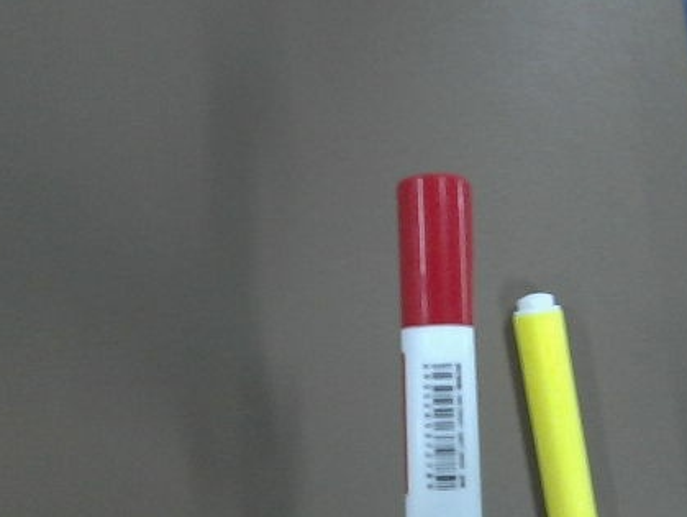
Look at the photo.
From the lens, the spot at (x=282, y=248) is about 0.257 meters away.
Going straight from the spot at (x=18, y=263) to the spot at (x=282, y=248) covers 0.085 meters.
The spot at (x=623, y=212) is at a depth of 0.262 meters.
